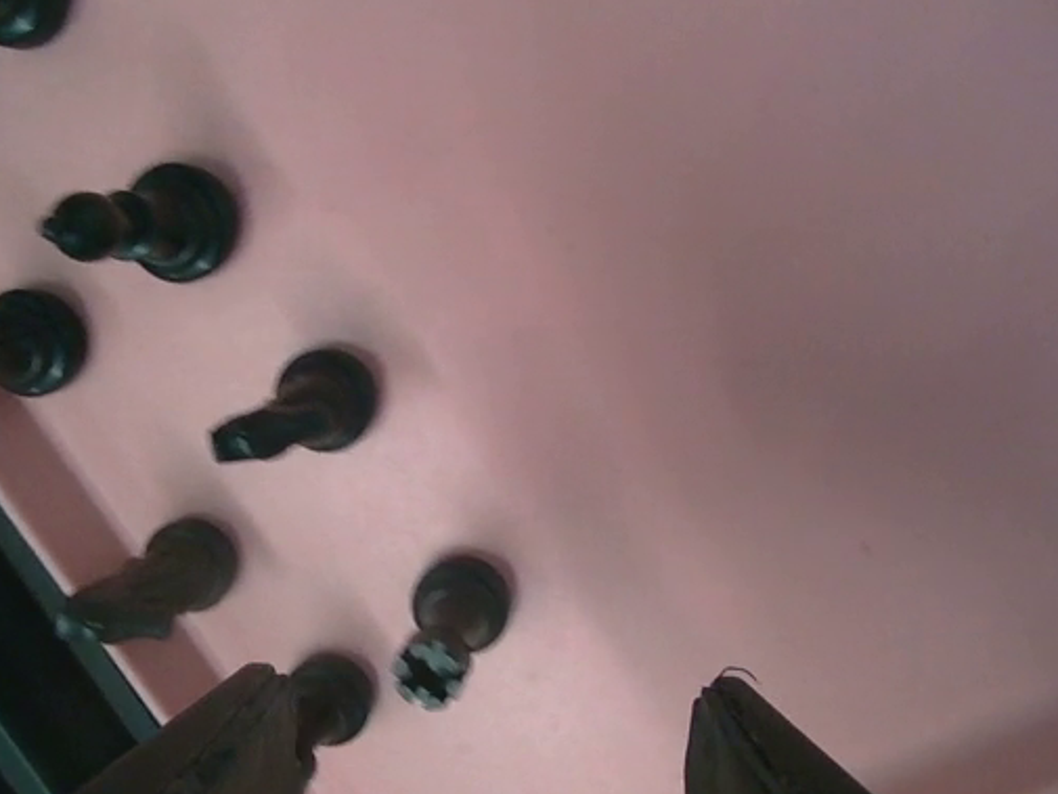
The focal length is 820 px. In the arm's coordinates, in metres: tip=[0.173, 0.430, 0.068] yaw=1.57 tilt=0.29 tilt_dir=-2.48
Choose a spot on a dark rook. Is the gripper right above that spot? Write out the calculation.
Dark rook: pixel (447, 627)
Going straight down, the gripper lands at: (552, 561)
Gap right in the picture ≈ -0.013 m
Gap up in the picture ≈ -0.005 m
Picture right, in the arm's axes = (cos(yaw), sin(yaw)) = (cos(1.57), sin(1.57)) = (0.001, 1.000)
Picture up, in the arm's axes = (-sin(yaw), cos(yaw)) = (-1.000, 0.001)
Move = gap right × picture right + gap up × picture up = -0.013 × (0.001, 1.000) + (-0.005) × (-1.000, 0.001) = (0.005, -0.013) m
Goal = tip + move = (0.173, 0.430) + (0.005, -0.013) = (0.178, 0.417) m
Distance to move = √(0.005² + (-0.013)²) = 0.014 m
Lined up (within 0.02 m)? 0.014 < 0.02, so yes
